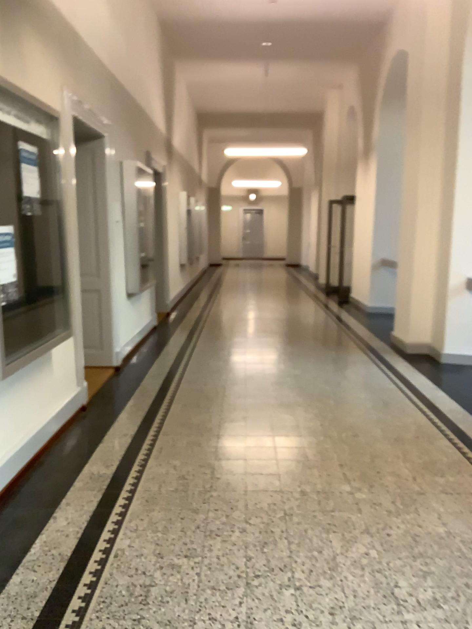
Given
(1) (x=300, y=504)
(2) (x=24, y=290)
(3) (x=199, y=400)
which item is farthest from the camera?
(3) (x=199, y=400)

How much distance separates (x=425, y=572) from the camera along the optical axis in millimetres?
2301

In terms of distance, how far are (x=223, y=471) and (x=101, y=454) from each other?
2.71ft

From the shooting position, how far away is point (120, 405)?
4.38 metres

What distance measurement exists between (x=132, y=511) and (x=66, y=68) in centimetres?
324

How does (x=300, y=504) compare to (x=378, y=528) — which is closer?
(x=378, y=528)

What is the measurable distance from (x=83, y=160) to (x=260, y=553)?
3.78m

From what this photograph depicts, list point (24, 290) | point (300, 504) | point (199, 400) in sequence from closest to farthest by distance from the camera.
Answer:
point (300, 504), point (24, 290), point (199, 400)

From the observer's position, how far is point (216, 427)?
12.9 feet

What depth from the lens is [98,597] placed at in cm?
213

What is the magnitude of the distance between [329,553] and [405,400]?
2.37 meters

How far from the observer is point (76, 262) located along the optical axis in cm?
391

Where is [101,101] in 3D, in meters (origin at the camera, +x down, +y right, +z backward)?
(-1.93, -1.24, -4.84)

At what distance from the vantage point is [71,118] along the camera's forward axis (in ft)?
13.8

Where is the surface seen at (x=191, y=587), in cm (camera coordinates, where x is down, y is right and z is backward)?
(114, -19, -220)

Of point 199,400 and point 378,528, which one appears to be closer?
point 378,528

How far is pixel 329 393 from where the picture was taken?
4715mm

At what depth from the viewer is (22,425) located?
320 cm

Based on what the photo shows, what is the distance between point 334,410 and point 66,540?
7.89 ft

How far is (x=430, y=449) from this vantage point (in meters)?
3.57

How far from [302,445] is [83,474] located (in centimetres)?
144

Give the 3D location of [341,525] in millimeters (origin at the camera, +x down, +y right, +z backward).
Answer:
(1063, 522, -2648)
